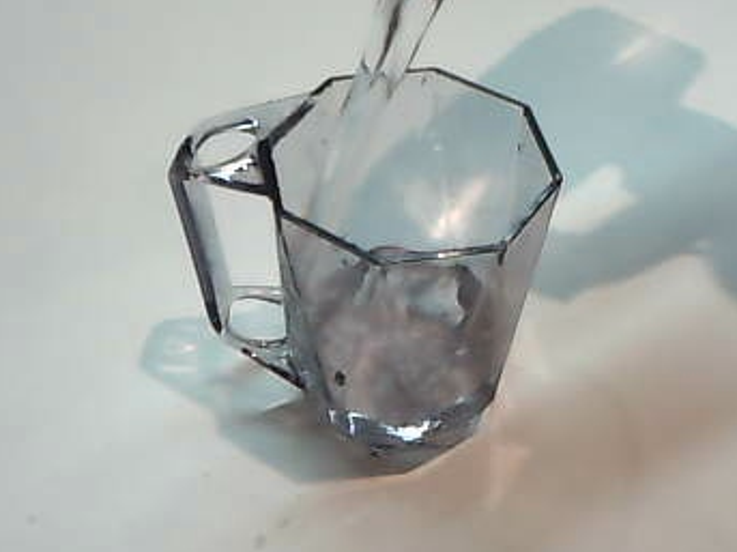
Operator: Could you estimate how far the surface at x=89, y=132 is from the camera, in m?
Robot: About 0.423 m
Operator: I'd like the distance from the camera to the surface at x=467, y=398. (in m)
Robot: About 0.304 m
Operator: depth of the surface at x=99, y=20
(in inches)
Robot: About 18.9 in
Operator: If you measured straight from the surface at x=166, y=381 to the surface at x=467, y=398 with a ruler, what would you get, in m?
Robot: About 0.105 m
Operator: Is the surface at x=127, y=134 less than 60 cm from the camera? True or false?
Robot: True
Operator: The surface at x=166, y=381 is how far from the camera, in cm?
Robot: About 33.5 cm
